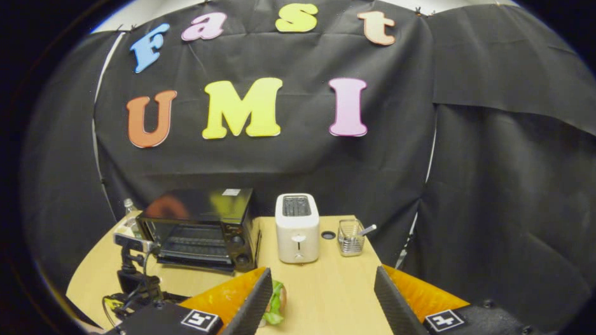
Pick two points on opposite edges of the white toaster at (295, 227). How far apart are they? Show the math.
Physical span: about 11.2 cm
Opposite edges: (276, 228), (319, 227)
Span in pixels = sqrt((319 - 276)^2 + (228 - 227)^2) = 43 px
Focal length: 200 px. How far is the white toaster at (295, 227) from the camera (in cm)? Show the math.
Distance from the camera = focal length * physical span / span in pixels = 200 * 11.2 / 43 = 52.1 cm
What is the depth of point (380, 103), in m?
0.782
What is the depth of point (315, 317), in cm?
38.3
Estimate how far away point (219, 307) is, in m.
0.079
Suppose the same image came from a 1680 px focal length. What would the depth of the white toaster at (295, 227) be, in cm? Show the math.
Distance from the camera = focal length * physical span / span in pixels = 1680 * 11.2 / 43 = 437.6 cm
